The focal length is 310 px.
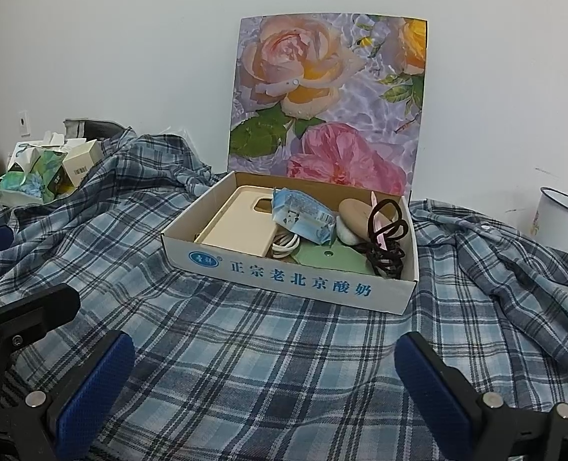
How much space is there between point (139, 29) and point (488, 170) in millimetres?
708

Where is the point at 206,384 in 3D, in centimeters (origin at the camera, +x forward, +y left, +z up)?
(18.3, 5.1, -10.3)

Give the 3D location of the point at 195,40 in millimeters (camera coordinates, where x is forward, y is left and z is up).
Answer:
(473, 156, 352)

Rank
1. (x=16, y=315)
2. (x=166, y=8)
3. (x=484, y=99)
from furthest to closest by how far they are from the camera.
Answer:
1. (x=166, y=8)
2. (x=484, y=99)
3. (x=16, y=315)

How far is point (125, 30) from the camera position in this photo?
1.636 feet

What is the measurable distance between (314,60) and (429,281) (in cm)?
33.8

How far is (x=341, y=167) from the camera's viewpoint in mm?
431

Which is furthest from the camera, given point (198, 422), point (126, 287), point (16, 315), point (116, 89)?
point (116, 89)

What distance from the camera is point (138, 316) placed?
229 mm

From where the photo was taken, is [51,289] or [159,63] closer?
[51,289]

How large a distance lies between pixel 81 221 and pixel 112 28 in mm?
480

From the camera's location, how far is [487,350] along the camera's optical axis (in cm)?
20.7

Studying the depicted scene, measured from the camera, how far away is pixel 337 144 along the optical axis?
0.425m

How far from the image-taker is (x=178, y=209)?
0.414m

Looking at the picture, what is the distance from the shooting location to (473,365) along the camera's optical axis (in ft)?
0.640

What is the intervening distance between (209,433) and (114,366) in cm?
10.4

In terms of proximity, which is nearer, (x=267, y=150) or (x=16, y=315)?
(x=16, y=315)

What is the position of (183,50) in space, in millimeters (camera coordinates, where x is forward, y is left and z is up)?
(488, 182, 342)

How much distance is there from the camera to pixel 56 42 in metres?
0.557

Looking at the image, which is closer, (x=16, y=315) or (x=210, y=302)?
(x=16, y=315)

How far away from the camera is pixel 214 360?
202mm

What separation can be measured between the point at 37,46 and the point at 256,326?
1024mm

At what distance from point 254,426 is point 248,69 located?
476 millimetres
